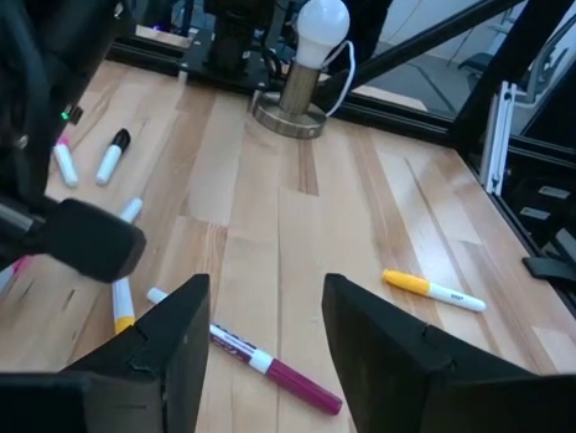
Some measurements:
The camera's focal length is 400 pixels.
- Would it be correct to say the magenta-and-white marker at column 253, row 356 sits farther from the lens than the lamp at column 284, row 111? Return JSON.
- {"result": "no"}
- Judging sizes from this photo as if everything were the same distance away, would you underestimate or overestimate the size of the lamp at column 284, row 111 relative to the magenta-and-white marker at column 253, row 356? Return JSON.
- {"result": "underestimate"}
